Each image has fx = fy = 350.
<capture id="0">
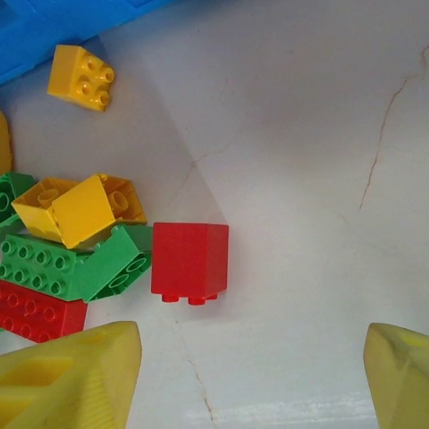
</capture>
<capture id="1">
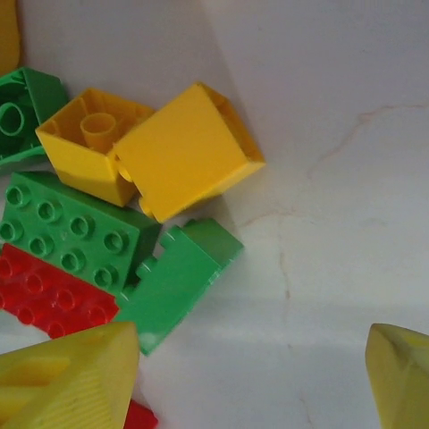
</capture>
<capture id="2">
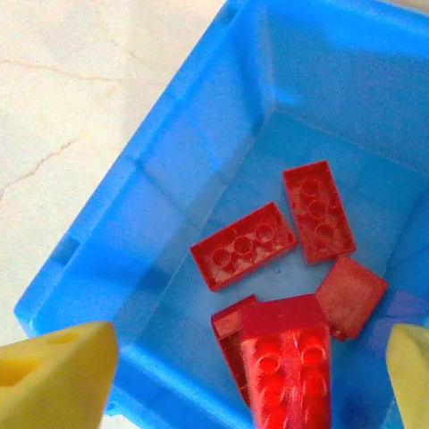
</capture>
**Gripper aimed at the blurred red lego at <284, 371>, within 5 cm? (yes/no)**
Yes

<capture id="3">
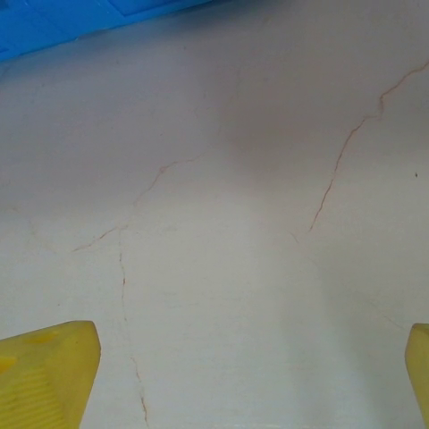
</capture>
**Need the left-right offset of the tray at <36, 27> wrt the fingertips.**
13.7 cm to the left to line up with the tray at <36, 27>.

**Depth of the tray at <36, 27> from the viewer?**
About 21.9 cm.

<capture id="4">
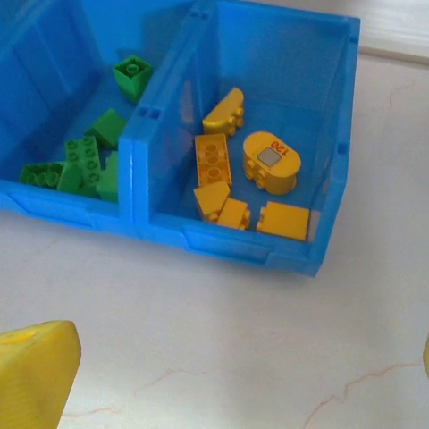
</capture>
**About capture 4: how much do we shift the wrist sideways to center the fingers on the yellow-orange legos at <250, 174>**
Roughly 0.2 cm to the left for the yellow-orange legos at <250, 174>.

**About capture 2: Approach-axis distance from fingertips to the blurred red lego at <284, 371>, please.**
It's 1.1 cm.

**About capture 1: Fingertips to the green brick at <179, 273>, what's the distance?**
My estimate: 4.0 cm.

